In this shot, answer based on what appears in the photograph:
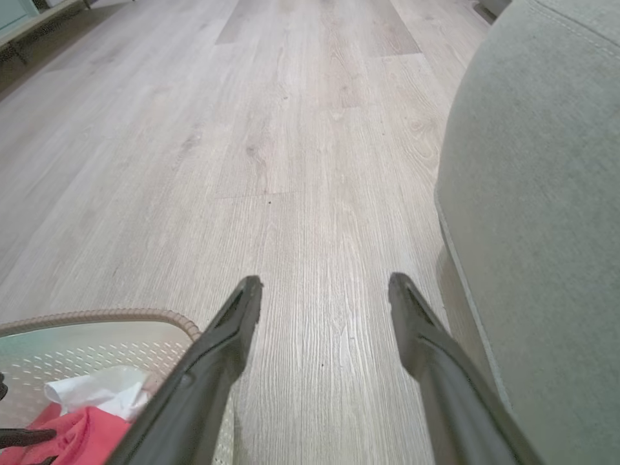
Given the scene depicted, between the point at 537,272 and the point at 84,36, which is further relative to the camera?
the point at 84,36

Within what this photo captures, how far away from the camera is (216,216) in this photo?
0.63m

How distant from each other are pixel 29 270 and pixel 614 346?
80.5 cm

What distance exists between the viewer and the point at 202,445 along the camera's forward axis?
0.07m

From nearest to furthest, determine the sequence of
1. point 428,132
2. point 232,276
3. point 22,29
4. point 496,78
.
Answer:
point 496,78
point 232,276
point 428,132
point 22,29

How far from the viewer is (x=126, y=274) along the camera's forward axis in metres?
0.56

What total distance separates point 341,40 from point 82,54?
3.898 feet

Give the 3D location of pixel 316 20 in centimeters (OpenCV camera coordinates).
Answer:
(3.0, -91.0, 136.8)

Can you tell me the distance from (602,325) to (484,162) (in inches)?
6.13

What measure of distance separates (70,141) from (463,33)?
1290mm

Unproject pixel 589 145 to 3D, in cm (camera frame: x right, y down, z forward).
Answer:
(14.9, -4.6, 16.3)

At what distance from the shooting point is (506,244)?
0.24 metres

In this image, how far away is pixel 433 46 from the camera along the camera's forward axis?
1036 millimetres

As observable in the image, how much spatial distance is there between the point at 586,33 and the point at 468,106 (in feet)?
0.38

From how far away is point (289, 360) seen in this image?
421 millimetres

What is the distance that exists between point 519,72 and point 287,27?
4.527 ft

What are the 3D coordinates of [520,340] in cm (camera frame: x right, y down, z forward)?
(15.3, 7.9, 22.7)

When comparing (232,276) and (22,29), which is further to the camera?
(22,29)

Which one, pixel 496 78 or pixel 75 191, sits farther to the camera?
pixel 75 191

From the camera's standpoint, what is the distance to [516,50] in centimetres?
23.4

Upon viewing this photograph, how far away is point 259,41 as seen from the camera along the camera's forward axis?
126.9 centimetres

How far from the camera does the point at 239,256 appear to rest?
0.55 metres

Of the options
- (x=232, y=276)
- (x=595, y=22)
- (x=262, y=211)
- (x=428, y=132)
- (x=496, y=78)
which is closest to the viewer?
(x=595, y=22)
